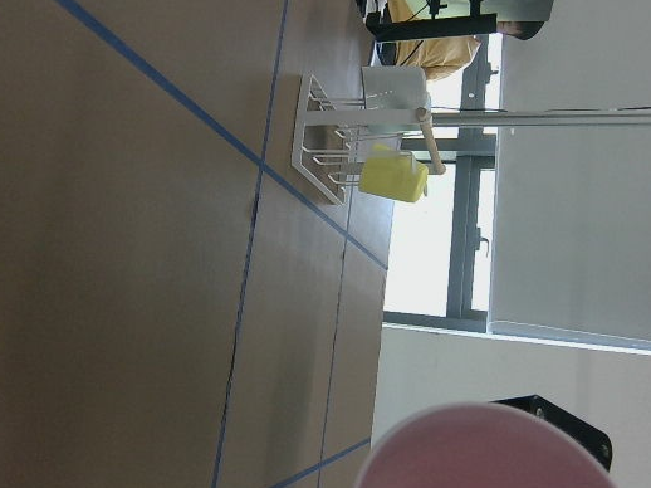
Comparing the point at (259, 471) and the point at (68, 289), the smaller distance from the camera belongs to the point at (68, 289).
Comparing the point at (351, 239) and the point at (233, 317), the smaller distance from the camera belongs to the point at (233, 317).
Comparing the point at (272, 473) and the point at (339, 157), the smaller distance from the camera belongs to the point at (272, 473).
